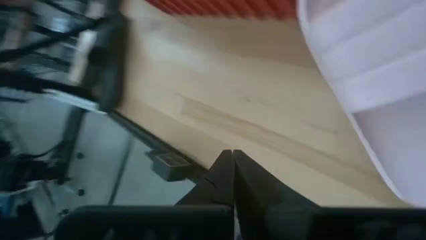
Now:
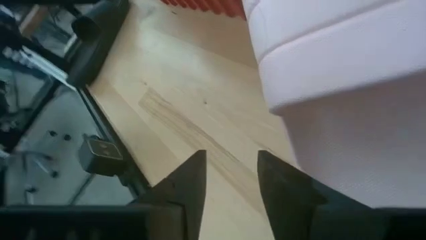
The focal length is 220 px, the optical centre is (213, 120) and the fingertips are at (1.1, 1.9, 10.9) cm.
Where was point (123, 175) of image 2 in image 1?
[193, 176]
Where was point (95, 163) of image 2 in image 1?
[173, 172]
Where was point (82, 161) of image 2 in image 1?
[160, 173]
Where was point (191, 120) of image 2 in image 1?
[239, 117]
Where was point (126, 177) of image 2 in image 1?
[195, 177]
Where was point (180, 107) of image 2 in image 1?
[225, 109]
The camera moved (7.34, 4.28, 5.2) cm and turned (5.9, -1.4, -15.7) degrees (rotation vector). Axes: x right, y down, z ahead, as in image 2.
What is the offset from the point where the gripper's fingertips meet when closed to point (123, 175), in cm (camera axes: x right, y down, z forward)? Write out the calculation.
Same point in image 1: (193, 176)
Lens distortion: small
Corrected for the turn = (193, 176) rotated by (-5.9, 1.4, 15.7) degrees = (180, 193)
Disparity in x = 180 - 123 = 57 px
Pixels from centre = 180 - 213 = -33 px
Depth = (focal length * move right - pixels from centre * move ahead) / disparity = (220 * 7.34 - (-33) * 5.2) / 57 = (1614.8 - (-171.6)) / 57 = 1786.4 / 57 = 31.3 cm
Right of the camera = (x - centre x) * depth / focal length = (123 - 213) * 31.3 / 220 = -12.8 cm
Down from the camera = (y - centre y) * depth / focal length = (175 - 120) * 31.3 / 220 = 7.8 cm
From the fingertips = (right, down, depth) - fingertips = (-12.8, 7.8, 31.3) - (1.1, 1.9, 10.9) = (-13.9, 5.9, 20.4) cm
Between the fingers? no
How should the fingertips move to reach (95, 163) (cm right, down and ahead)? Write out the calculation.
Same point in image 1: (173, 172)
Lens distortion: small
Corrected for the turn = (173, 172) rotated by (-5.9, 1.4, 15.7) degrees = (161, 183)
Disparity in x = 161 - 95 = 66 px
Pixels from centre = 161 - 213 = -52 px
Depth = (focal length * move right - pixels from centre * move ahead) / disparity = (220 * 7.34 - (-52) * 5.2) / 66 = (1614.8 - (-270.4)) / 66 = 1885.2 / 66 = 28.6 cm
Right of the camera = (x - centre x) * depth / focal length = (95 - 213) * 28.6 / 220 = -15.3 cm
Down from the camera = (y - centre y) * depth / focal length = (163 - 120) * 28.6 / 220 = 5.6 cm
From the fingertips = (right, down, depth) - fingertips = (-15.3, 5.6, 28.6) - (1.1, 1.9, 10.9) = (-16.4, 3.7, 17.7) cm
Between the fingers? no
